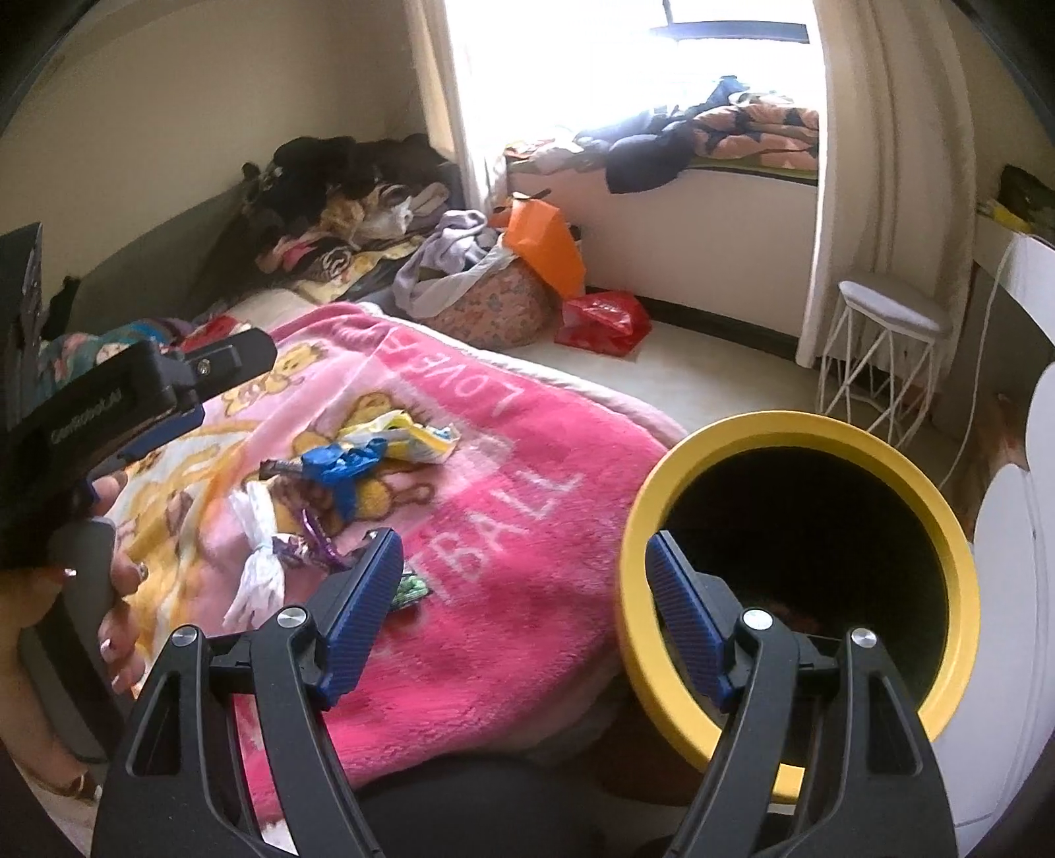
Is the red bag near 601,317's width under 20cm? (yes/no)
no
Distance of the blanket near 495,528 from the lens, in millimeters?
284mm
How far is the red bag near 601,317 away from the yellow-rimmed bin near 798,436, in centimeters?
126.6cm
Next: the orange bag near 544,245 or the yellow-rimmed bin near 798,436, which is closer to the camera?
the yellow-rimmed bin
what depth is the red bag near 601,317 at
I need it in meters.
1.450m
